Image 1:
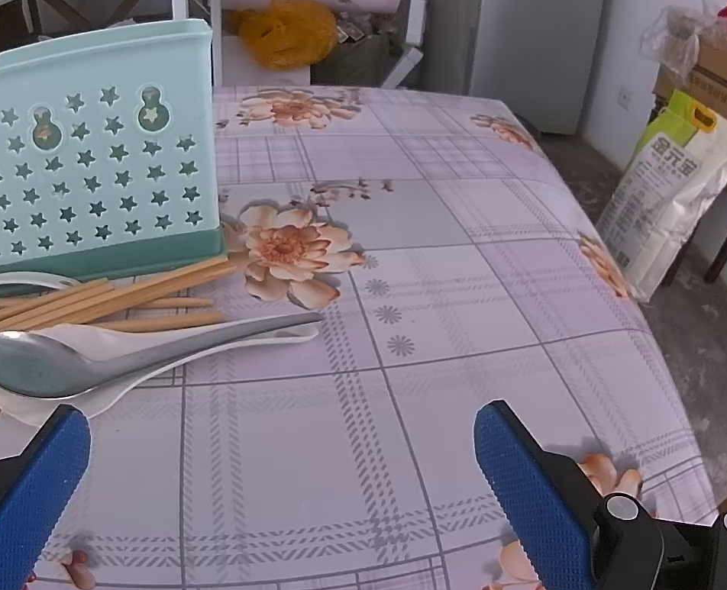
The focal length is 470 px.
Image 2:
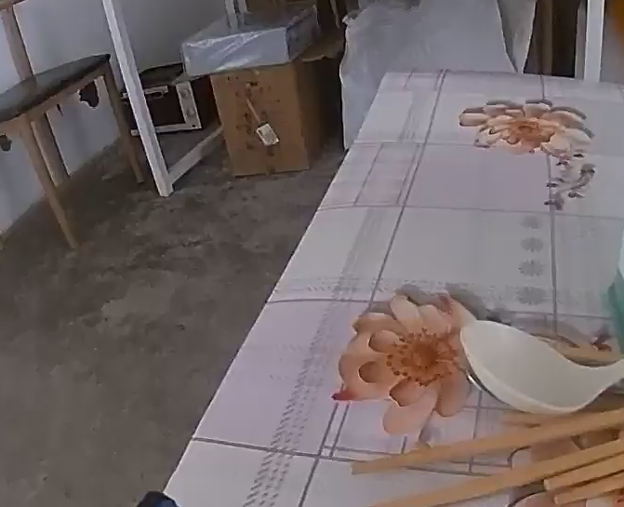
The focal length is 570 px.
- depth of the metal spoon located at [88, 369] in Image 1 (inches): 8
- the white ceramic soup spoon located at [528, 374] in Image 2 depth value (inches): 9
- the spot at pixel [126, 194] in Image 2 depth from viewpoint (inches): 65
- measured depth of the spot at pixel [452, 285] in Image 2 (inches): 12
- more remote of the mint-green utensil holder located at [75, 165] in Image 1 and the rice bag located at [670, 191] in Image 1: rice bag
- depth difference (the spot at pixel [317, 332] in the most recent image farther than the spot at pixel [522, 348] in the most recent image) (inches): 2
